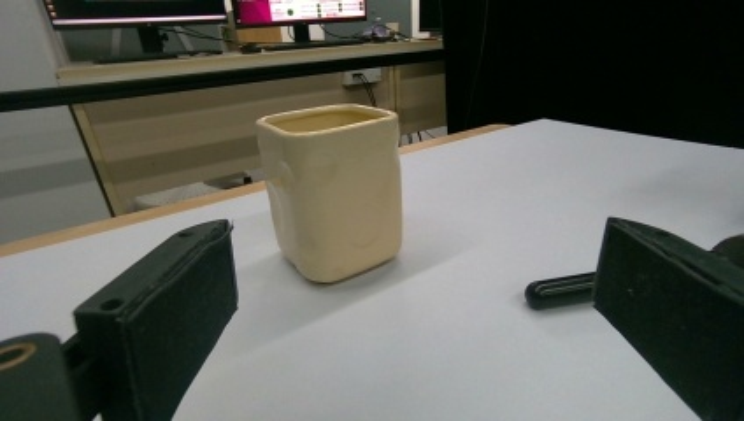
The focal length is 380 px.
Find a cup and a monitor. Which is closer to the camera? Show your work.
Cup: at (327, 144), depth ≈ 22.4 cm
Monitor: at (65, 20), depth ≈ 133.9 cm
Comparison: 22.4 < 133.9
Closer to the camera: cup
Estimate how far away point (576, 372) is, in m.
0.188
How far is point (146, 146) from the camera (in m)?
1.279
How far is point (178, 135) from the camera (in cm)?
132.1
